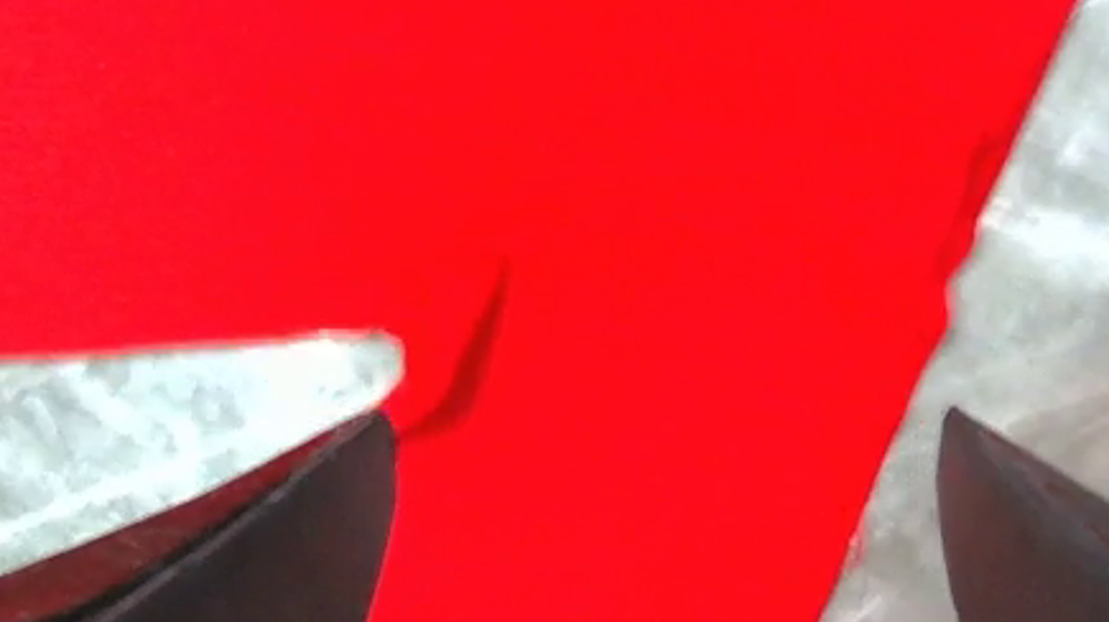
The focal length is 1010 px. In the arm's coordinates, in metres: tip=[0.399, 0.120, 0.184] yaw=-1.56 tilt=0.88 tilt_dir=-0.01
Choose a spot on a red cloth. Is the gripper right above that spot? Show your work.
Red cloth: pixel (592, 49)
Where the gripper would land: (669, 372)
Error right in the image ~ -0.024 m
Error up in the image ~ 0.101 m
Image right, in the arm's axes = (cos(yaw), sin(yaw)) = (cos(-1.56), sin(-1.56)) = (0.011, -1.000)
Image up, in the arm's axes = (-sin(yaw), cos(yaw)) = (1.000, 0.011)
Move = error right * image right + error up * image up = -0.024 * (0.011, -1.000) + 0.101 * (1.000, 0.011) = (0.101, 0.025) m
Goal = tip + move = (0.399, 0.120) + (0.101, 0.025) = (0.500, 0.145) m
Length of the move = sqrt(0.101**2 + 0.025**2) = 0.104 m
Lined up (within 0.02 m)? 0.104 >= 0.02, so no
